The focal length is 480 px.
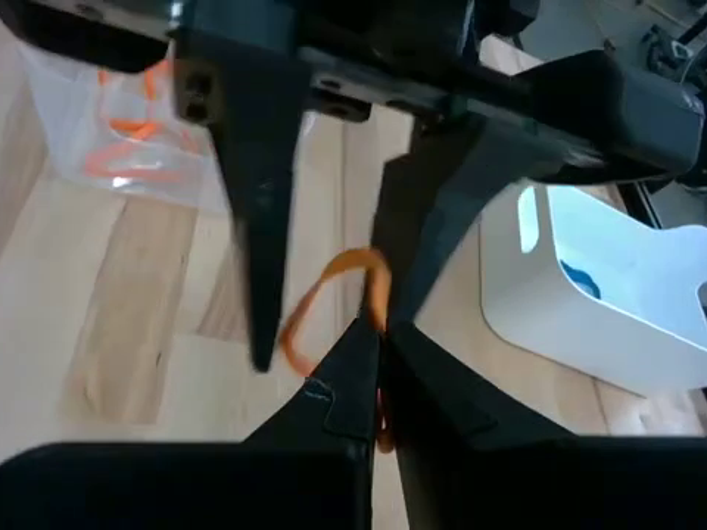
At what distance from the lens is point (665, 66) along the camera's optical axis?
11.095ft

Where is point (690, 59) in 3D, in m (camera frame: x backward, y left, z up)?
(-3.285, -2.302, 1.404)

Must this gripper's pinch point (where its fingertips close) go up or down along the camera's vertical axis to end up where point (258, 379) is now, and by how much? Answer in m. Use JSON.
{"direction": "down", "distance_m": 0.044}

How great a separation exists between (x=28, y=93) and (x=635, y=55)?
420.4cm

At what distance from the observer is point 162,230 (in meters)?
0.277

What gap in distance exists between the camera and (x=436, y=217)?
0.130 m

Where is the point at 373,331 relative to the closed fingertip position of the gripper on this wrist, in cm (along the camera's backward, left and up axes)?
(1.2, 0.4, 0.4)

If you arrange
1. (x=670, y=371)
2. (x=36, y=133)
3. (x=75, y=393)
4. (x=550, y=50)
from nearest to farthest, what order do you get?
(x=75, y=393) → (x=36, y=133) → (x=670, y=371) → (x=550, y=50)

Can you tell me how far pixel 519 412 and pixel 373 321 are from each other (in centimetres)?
4.2

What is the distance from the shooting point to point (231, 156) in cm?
10.9

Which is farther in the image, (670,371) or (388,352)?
(670,371)

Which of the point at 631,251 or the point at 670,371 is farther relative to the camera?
the point at 631,251

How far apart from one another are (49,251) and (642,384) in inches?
16.18

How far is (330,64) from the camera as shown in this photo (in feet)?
0.410

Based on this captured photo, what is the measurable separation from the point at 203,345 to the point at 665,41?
14.202ft

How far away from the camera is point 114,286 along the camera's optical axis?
248 mm

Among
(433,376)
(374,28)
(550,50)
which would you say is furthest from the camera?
(550,50)

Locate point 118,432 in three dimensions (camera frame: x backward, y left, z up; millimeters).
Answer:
(-216, 107, -76)

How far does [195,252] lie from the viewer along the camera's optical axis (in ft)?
0.915

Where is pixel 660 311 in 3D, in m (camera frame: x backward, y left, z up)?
(-0.427, -0.271, -0.041)

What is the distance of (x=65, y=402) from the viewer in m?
0.212

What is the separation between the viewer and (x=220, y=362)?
0.828 ft

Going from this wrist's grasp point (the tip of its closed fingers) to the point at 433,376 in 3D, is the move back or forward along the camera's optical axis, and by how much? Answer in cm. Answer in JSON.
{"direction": "back", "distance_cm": 3.3}

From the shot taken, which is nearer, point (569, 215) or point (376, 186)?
point (376, 186)

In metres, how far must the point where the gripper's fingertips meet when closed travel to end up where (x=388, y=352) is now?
0.017

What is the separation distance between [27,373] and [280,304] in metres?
0.161

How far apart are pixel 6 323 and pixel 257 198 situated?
0.177m
